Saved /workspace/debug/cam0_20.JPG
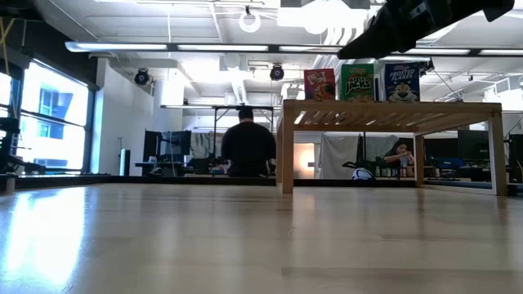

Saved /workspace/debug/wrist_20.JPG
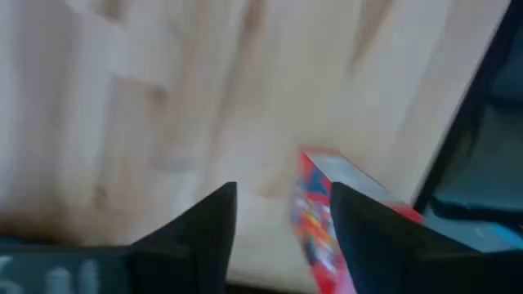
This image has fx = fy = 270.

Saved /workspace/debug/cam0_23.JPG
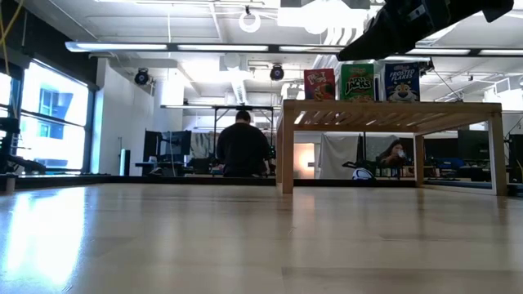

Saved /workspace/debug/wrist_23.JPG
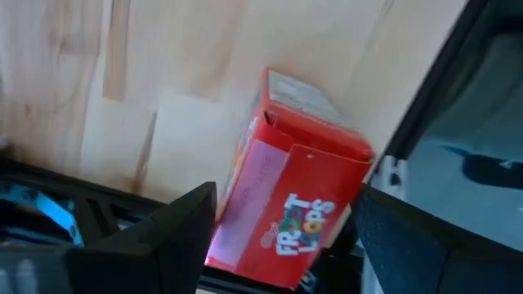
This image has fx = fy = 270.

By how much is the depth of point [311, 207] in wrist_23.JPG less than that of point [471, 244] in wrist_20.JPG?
21.4 centimetres.

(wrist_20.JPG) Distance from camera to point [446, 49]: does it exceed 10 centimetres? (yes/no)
Yes.

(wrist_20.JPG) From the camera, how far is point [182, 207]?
Roughly 25.6 centimetres.

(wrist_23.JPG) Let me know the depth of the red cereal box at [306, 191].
Roughly 9.7 centimetres.

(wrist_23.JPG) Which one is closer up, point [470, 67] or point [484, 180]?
Point [470, 67].

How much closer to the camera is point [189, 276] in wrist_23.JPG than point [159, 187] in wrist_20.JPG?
17.0 centimetres.

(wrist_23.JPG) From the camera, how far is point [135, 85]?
Roughly 20.2 centimetres.

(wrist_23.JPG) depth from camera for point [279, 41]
Roughly 18.8 centimetres.

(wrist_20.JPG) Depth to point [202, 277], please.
Roughly 6.2 centimetres.

